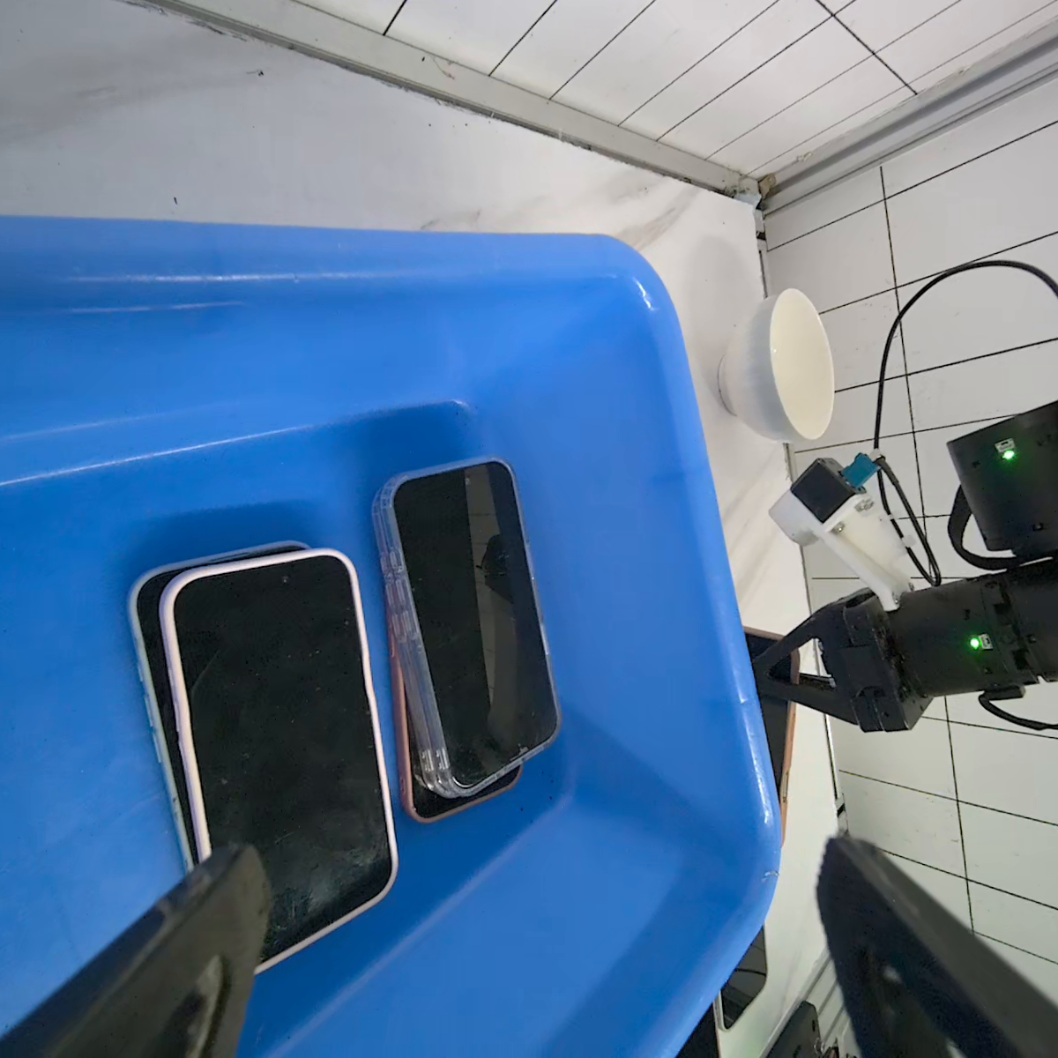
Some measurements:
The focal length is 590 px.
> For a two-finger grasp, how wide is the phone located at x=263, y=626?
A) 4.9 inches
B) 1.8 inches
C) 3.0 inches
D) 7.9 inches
C) 3.0 inches
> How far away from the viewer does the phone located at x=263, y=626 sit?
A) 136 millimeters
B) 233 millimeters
B) 233 millimeters
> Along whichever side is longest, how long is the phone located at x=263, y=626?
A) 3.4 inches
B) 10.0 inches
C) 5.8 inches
C) 5.8 inches
